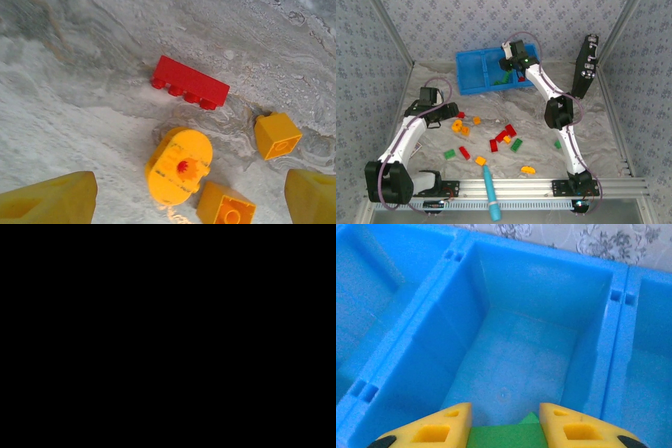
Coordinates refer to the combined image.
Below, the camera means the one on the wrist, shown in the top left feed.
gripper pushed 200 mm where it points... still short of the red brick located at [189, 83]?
Nope
